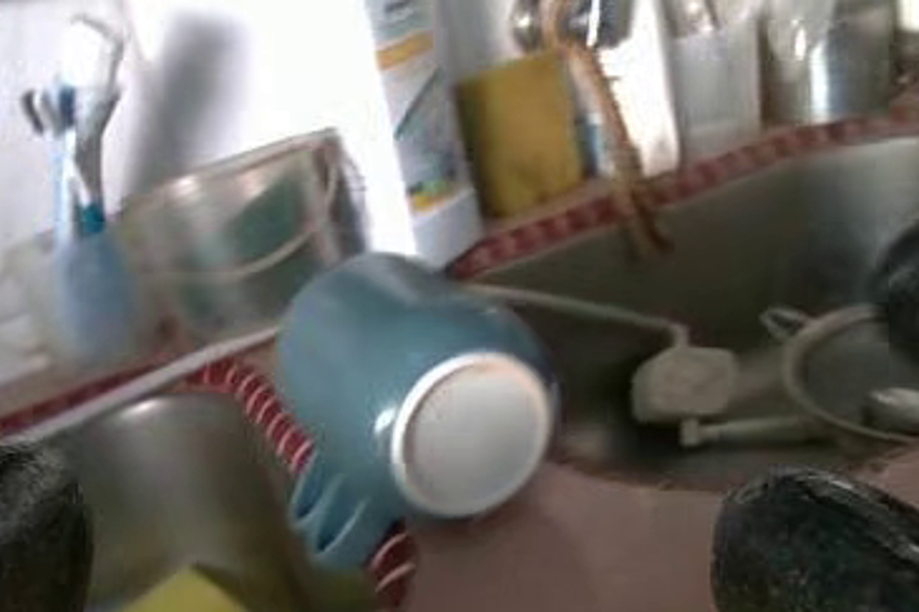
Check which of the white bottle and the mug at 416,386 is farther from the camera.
the white bottle
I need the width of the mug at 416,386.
about 3.3 in
